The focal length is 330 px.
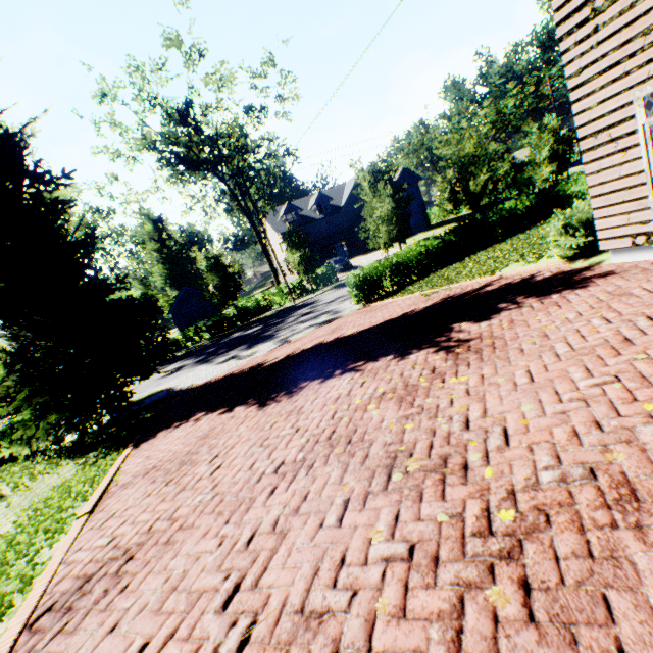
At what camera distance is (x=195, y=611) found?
8.02 feet

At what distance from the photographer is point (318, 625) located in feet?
6.53

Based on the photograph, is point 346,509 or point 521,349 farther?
point 521,349

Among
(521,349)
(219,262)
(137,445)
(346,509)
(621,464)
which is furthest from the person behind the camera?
(219,262)

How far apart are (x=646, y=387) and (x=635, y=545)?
1.63 meters

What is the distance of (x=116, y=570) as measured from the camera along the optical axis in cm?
328

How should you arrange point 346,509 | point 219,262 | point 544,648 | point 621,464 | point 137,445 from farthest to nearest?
1. point 219,262
2. point 137,445
3. point 346,509
4. point 621,464
5. point 544,648

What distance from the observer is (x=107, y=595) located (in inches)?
118

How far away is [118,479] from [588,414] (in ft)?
23.0

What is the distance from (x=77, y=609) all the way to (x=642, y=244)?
28.7ft

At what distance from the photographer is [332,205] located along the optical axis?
49.6 metres

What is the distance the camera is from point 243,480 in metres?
3.96

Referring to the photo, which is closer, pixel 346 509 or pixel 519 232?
pixel 346 509

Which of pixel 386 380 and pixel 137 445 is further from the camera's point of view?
pixel 137 445

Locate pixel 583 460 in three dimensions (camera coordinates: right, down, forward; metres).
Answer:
(1.85, 0.96, 2.35)

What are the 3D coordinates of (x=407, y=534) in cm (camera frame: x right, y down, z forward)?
(58, 149, 235)

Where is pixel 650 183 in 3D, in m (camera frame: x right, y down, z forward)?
(4.91, -2.17, 4.95)

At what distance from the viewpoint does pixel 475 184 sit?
21.2 meters

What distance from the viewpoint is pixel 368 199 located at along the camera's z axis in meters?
19.9

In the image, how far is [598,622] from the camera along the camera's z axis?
4.97 ft

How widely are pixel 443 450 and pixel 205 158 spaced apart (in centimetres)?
3497

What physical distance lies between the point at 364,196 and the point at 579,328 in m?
18.3

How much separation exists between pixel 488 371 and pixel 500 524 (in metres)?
2.26
